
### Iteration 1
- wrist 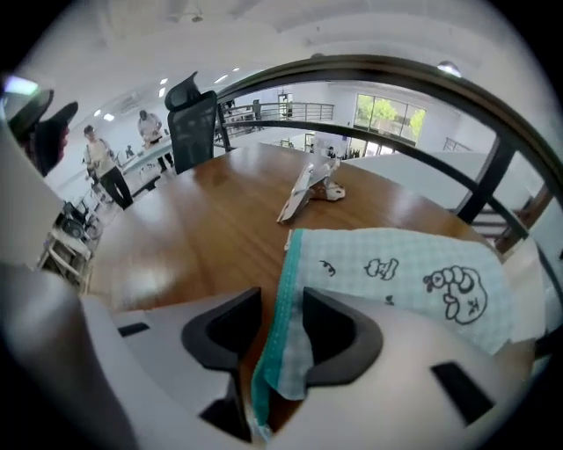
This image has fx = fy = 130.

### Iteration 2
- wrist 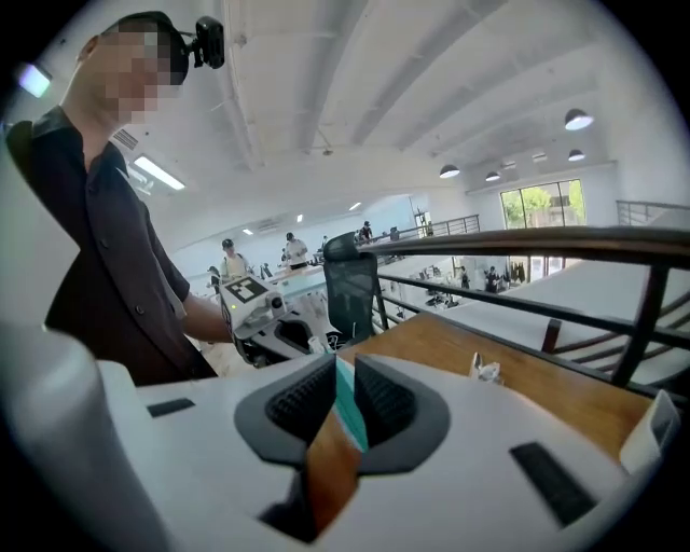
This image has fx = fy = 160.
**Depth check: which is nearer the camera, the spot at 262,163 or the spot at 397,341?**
The spot at 397,341

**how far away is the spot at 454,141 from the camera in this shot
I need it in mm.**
3551 millimetres

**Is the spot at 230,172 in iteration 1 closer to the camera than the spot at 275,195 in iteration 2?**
Yes

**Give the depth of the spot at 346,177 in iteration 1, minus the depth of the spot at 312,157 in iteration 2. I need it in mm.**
-3397 millimetres

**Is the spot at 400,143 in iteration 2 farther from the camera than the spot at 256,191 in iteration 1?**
Yes

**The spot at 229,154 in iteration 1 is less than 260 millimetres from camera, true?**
No

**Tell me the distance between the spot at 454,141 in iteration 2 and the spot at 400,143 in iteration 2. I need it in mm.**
1703 millimetres

